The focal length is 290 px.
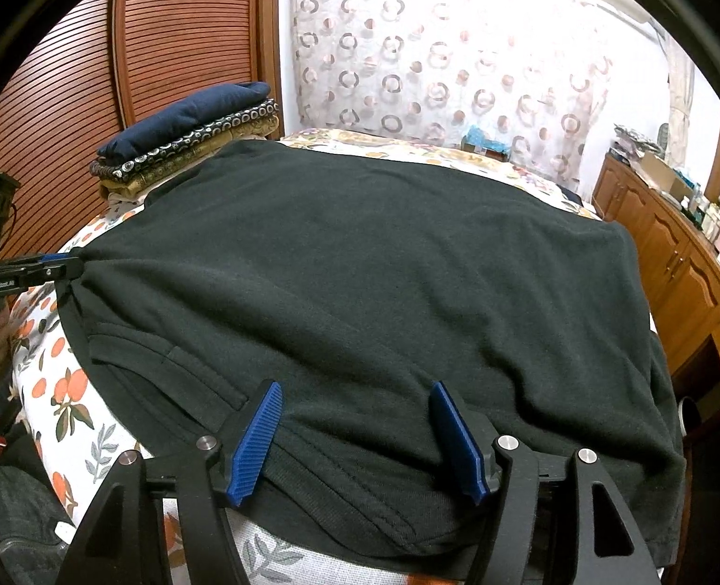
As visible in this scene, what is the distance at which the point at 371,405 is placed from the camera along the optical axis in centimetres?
11.3

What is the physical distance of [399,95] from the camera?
1.628m

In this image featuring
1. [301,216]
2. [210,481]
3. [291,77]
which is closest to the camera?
[210,481]

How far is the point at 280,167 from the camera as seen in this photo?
0.277m

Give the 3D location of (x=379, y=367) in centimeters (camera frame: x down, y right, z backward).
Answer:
(3.2, 0.8, -12.1)

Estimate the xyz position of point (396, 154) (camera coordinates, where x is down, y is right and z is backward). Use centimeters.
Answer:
(-57.0, 15.0, -110.3)

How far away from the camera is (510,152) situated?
1525 millimetres

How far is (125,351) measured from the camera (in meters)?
0.128

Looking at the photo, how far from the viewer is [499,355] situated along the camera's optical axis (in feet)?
0.419

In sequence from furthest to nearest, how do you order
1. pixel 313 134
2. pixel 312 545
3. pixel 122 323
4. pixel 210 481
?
1. pixel 313 134
2. pixel 122 323
3. pixel 312 545
4. pixel 210 481

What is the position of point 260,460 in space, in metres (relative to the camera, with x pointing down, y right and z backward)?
(0.053, -0.032, -0.078)

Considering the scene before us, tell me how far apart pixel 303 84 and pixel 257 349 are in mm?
2302

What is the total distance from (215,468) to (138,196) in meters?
0.377

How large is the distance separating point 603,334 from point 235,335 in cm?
21.7

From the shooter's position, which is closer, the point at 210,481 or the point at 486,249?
the point at 210,481

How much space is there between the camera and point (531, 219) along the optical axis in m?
0.207

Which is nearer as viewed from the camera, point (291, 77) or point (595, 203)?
point (595, 203)

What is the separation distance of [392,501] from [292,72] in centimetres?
242.6

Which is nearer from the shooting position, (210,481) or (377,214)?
(210,481)

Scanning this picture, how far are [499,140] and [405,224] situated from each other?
6.229 feet

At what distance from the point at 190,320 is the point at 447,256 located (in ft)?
0.515

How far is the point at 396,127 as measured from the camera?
5.866ft

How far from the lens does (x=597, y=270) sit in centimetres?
17.3
